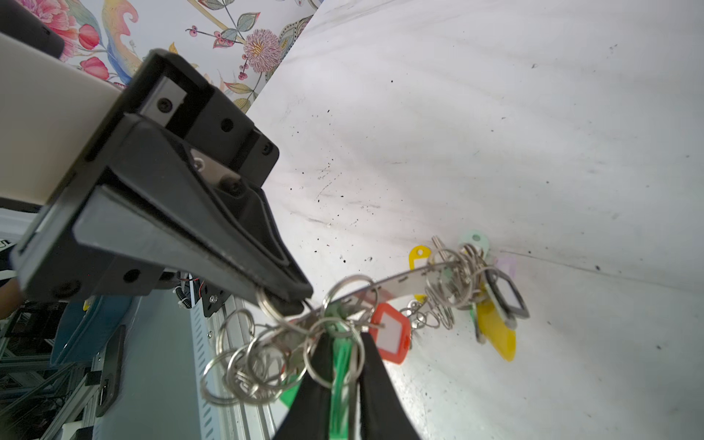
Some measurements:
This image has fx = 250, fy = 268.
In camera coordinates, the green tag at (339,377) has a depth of 7.4 cm.
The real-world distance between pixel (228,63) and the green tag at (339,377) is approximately 67.4 cm.
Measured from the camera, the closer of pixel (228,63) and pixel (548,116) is pixel (548,116).
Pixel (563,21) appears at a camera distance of 22.5 cm.
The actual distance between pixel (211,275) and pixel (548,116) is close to 26.8 cm.
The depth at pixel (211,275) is 8.0 cm.
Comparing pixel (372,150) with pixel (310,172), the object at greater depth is pixel (310,172).
